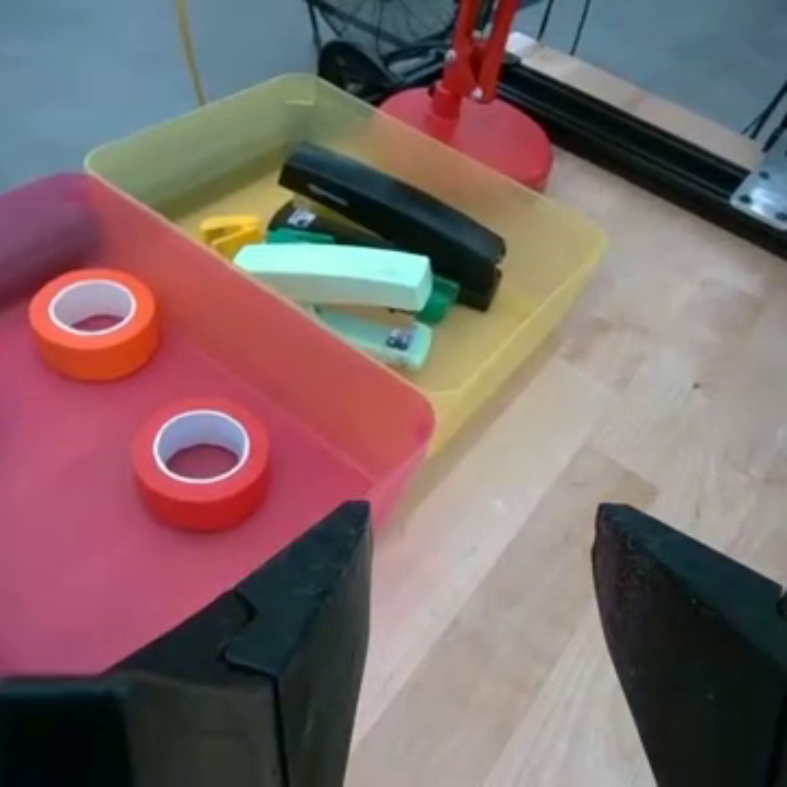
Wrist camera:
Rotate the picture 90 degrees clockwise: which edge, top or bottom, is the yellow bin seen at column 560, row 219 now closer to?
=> bottom
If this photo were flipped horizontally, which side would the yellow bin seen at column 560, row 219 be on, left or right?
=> left
